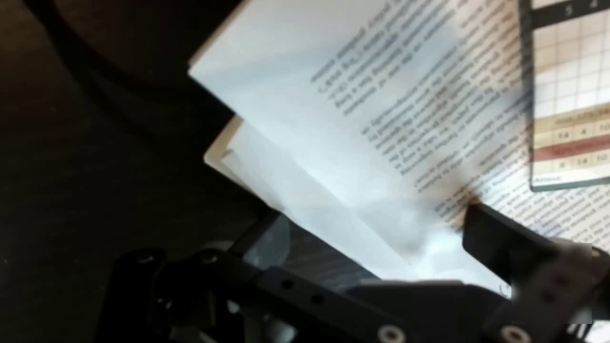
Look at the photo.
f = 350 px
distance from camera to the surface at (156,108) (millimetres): 124
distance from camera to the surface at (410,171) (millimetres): 138
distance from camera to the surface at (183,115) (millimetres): 126
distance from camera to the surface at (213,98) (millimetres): 124
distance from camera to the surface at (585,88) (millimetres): 123
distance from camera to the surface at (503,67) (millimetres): 121
